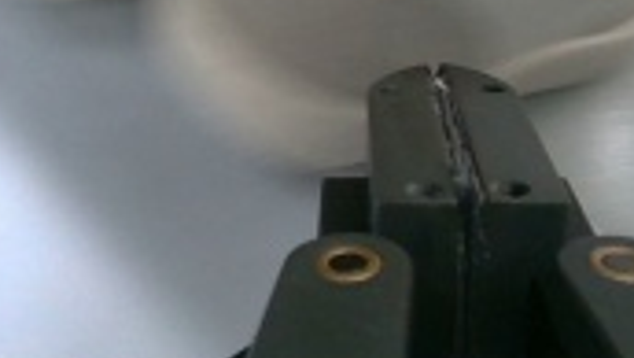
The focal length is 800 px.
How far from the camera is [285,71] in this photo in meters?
0.142

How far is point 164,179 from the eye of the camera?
16.7 centimetres

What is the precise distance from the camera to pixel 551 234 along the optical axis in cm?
7.7

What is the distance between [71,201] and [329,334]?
108mm

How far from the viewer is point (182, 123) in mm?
175

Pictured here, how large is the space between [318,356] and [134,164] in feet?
0.372

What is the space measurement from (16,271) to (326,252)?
0.096m

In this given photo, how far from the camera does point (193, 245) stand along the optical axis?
162 millimetres

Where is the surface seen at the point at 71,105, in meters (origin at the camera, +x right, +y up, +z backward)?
(-0.051, 0.016, -0.171)

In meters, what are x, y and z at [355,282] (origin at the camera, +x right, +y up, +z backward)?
(0.003, -0.009, -0.070)

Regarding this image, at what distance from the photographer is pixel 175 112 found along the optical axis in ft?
0.578

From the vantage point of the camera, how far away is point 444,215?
7.8cm

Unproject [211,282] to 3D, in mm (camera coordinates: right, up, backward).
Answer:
(-20, -19, -159)

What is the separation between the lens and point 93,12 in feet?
0.603

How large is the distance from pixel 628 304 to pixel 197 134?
0.122 metres

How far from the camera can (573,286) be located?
0.227 feet

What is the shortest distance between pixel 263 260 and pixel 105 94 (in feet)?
0.164
